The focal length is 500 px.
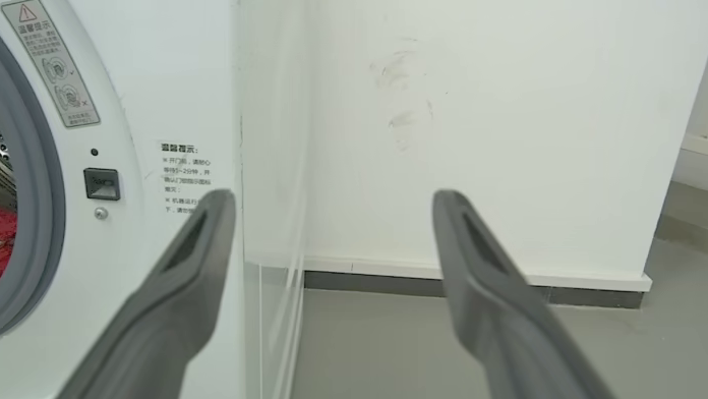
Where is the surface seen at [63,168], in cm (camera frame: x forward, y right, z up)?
(31.7, -19.0, 2.0)

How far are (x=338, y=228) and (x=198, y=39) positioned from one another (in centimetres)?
75.3

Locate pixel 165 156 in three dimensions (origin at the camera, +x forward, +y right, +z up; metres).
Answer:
(0.291, -0.112, 0.026)

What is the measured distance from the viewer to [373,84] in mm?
882

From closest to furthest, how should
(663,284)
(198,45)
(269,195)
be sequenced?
(198,45), (269,195), (663,284)

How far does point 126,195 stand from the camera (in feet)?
1.06

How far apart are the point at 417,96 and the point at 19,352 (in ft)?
2.28

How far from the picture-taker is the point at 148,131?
0.935 ft

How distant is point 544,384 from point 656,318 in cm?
113.0

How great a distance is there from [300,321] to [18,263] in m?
0.65

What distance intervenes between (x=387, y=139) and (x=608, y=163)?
398mm

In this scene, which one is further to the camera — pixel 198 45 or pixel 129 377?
pixel 198 45

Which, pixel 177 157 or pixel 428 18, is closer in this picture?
pixel 177 157

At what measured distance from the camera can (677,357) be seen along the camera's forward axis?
926 mm

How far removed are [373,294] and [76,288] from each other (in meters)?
0.74

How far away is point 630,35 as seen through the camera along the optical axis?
0.83 metres

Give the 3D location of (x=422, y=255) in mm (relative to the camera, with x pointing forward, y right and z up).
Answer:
(1017, 135, -111)

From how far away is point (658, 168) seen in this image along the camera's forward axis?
92.0 centimetres

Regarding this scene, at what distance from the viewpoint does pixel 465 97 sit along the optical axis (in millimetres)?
884

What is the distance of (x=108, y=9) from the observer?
0.26 meters

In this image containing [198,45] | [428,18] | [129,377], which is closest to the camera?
[129,377]

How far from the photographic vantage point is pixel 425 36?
844 millimetres

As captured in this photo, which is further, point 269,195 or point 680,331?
point 680,331
